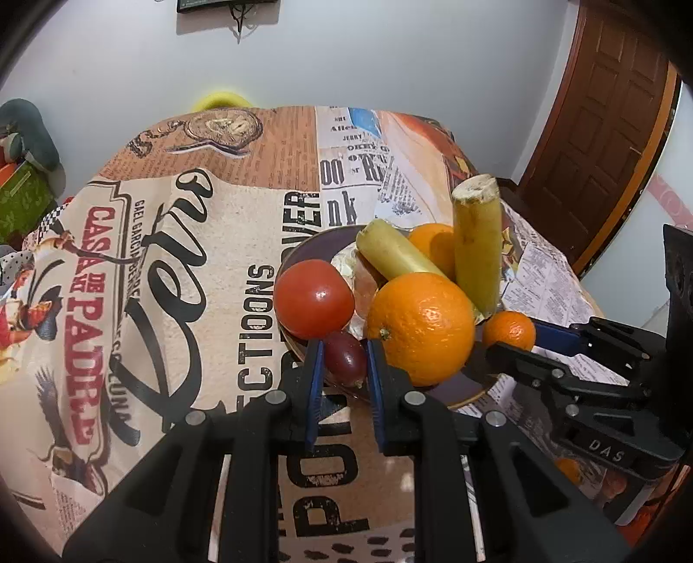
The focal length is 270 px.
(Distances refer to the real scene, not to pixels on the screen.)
Query: What is the Euclidean distance between the spot at pixel 408,287 and the spot at pixel 142,163?
Result: 14.1 inches
Query: Can you measure the spot at pixel 393,436 to the spot at pixel 158,143?
Result: 16.3 inches
Query: distance from camera to the spot at pixel 393,436?
Result: 2.5 inches
Query: Given the spot at pixel 160,219 and the spot at pixel 571,302, return the one closer to the camera.
Result: the spot at pixel 160,219
Query: In this picture, how far from the camera is the spot at pixel 158,143?
Result: 10.5 inches
Query: What's the camera depth reading for the spot at pixel 517,218?
Result: 14.0 inches
